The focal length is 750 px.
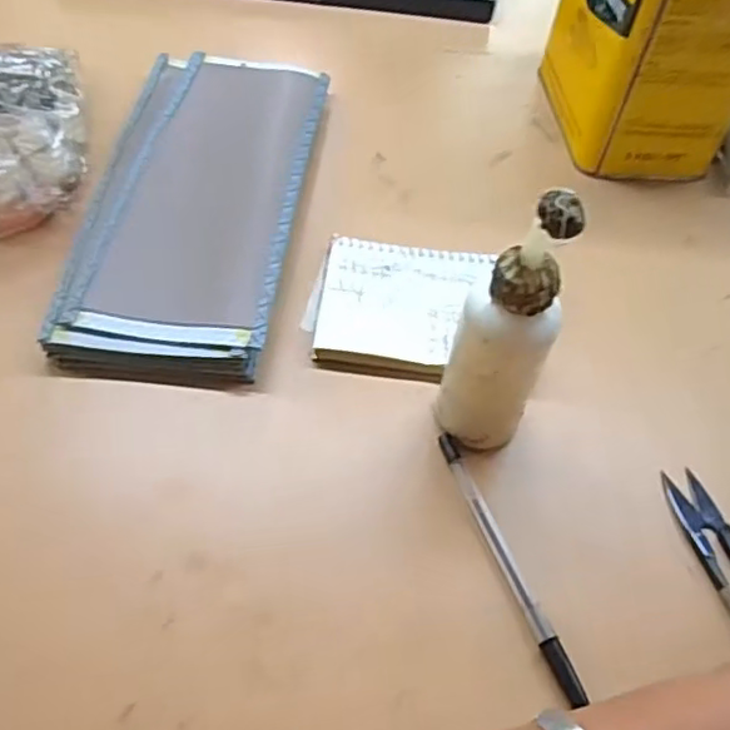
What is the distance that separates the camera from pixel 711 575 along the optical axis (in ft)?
1.21

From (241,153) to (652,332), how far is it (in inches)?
12.01

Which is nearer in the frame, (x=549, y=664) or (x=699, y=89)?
(x=549, y=664)

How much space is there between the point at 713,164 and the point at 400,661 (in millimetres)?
450

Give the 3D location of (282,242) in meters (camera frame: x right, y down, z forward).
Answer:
(-0.050, -0.075, 0.453)

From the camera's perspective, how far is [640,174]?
0.55 meters

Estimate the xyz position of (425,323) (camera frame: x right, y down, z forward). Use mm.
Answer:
(36, -25, 439)

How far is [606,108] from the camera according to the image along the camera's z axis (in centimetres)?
51.9

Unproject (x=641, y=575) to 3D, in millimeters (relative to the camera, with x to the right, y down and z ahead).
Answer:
(135, 102, 369)

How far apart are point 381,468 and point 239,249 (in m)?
0.17

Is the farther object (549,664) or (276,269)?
(276,269)

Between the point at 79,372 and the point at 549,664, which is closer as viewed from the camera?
the point at 549,664

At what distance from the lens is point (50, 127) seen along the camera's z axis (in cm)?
48.1

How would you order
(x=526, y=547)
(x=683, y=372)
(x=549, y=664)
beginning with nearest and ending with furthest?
(x=549, y=664), (x=526, y=547), (x=683, y=372)

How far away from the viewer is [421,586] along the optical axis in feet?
1.18

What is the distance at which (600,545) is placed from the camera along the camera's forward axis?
379 mm

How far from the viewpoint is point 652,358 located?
469 mm

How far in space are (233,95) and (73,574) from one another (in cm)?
36.0

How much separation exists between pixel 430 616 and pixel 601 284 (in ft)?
0.84

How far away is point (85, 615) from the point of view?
1.109 feet

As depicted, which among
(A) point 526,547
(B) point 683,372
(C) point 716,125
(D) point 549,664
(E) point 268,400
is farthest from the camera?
(C) point 716,125

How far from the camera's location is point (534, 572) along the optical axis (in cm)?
36.4

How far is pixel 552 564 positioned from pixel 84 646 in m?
0.22
